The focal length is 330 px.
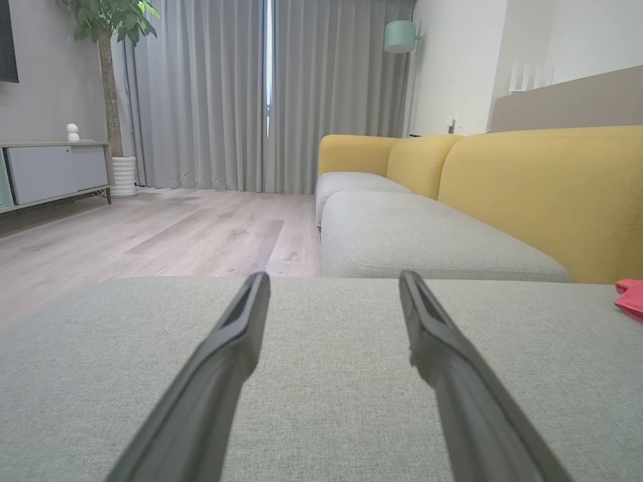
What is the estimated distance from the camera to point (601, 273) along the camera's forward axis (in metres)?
0.705

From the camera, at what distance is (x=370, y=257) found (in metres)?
0.726

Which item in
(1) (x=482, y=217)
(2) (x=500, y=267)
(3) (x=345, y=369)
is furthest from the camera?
(1) (x=482, y=217)

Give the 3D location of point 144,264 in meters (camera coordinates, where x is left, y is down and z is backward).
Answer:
(0.813, 0.110, -1.514)

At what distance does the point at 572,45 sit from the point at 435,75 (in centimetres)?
126.0

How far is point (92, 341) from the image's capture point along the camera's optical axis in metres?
0.327

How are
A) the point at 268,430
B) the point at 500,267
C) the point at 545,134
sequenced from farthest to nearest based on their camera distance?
the point at 545,134 > the point at 500,267 > the point at 268,430

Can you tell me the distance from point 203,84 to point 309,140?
1.252 meters

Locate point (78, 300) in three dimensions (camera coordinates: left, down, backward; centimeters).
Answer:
(31.9, 7.9, -42.9)

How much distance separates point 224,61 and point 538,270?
3687 mm

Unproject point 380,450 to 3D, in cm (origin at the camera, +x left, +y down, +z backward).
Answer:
(-4.1, 14.4, -21.5)

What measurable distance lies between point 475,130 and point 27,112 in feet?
9.842

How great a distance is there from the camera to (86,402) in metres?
0.249

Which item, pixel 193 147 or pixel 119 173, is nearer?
pixel 119 173

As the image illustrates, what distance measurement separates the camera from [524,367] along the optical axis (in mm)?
295

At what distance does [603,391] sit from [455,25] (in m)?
2.759

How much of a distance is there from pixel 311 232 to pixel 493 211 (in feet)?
4.146

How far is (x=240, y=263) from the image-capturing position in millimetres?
1589

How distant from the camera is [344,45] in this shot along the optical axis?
135.91 inches

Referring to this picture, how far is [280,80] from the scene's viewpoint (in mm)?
3529

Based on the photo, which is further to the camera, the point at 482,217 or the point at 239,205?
the point at 239,205

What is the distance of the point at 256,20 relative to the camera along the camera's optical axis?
337.9cm

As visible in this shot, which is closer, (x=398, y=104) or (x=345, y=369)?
(x=345, y=369)
